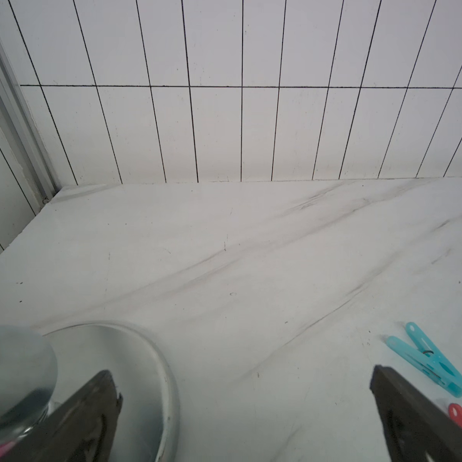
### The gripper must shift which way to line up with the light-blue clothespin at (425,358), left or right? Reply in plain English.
Aligning the TCP with the light-blue clothespin at (425,358) requires a shift to the right.

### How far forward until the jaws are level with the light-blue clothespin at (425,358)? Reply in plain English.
The light-blue clothespin at (425,358) lies ahead of the gripper tips, along the gripper axis, by 7.5 cm.

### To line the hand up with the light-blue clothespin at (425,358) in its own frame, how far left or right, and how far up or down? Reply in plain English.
The alignment correction needed for the light-blue clothespin at (425,358) in the tool frame is 14.4 cm right and 8.5 cm down.

